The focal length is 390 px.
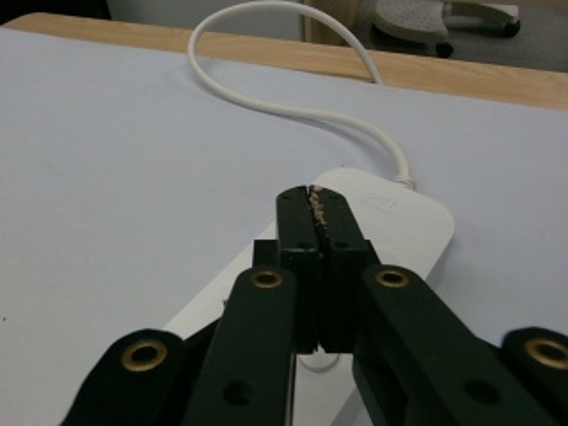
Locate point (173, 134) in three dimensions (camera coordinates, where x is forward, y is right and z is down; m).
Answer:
(0.285, -0.083, -0.059)

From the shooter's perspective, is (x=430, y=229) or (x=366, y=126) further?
(x=366, y=126)

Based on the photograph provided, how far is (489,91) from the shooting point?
31.8 cm

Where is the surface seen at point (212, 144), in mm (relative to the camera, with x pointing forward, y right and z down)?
(271, -51, -48)

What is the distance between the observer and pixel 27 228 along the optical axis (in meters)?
0.227

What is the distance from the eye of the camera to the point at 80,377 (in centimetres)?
16.1

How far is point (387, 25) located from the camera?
1.528 m

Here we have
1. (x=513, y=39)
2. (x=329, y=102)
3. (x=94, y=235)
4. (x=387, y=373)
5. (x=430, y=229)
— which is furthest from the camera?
(x=513, y=39)

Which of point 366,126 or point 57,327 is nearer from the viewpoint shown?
point 57,327

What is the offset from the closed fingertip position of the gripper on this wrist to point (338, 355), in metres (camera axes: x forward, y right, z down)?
(0.015, 0.012, 0.040)

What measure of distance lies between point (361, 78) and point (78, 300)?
0.282 meters

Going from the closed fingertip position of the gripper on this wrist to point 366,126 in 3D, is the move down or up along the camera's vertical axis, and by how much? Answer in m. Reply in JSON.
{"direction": "up", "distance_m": 0.060}

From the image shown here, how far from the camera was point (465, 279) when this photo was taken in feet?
0.593

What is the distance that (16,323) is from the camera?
0.181 metres

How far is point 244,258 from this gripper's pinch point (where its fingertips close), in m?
0.052

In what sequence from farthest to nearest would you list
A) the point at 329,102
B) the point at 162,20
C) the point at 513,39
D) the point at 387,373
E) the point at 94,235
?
the point at 513,39
the point at 162,20
the point at 329,102
the point at 94,235
the point at 387,373

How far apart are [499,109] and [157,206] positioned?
237 millimetres

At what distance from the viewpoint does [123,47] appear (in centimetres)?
40.9

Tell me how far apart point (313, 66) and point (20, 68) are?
303 mm

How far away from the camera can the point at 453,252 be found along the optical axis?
0.192m

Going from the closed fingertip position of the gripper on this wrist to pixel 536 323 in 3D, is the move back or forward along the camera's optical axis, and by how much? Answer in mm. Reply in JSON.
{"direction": "forward", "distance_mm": 51}

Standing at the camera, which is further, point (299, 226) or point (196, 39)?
point (196, 39)

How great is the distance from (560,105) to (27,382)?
0.382 meters

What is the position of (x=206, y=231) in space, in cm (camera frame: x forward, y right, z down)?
(21.4, -4.3, 1.0)

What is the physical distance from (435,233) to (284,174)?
10.7cm

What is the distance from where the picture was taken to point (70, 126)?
30.4 centimetres

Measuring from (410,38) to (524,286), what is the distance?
1.536 m
